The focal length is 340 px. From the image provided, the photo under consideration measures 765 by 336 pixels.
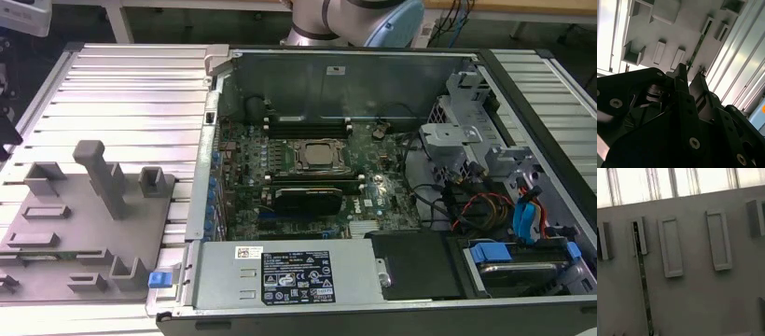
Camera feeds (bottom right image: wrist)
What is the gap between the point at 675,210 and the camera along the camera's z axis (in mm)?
332

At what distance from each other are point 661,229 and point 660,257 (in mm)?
29

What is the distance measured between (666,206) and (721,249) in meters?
0.07

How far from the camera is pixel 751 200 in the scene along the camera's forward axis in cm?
33.5

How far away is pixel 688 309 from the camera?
1.114 feet

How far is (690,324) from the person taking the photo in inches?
13.41

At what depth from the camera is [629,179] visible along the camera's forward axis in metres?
0.34

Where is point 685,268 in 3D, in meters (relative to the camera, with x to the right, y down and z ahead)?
(0.004, 0.016, 0.336)

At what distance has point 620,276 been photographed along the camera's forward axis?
33.6 centimetres

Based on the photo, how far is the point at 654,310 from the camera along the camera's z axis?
13.35 inches

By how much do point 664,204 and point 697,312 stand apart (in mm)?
110

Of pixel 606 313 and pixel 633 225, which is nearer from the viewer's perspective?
pixel 633 225

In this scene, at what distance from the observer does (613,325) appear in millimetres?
340

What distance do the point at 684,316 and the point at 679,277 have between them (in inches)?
1.52

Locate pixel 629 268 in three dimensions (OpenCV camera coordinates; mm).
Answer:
(-50, 16, 336)

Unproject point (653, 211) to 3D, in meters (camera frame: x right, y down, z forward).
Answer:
(-0.027, -0.039, 0.332)

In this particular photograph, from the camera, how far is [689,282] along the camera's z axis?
337mm

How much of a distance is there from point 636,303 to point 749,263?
0.12 m

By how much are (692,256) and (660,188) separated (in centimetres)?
7.5

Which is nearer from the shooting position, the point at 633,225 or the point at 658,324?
the point at 633,225
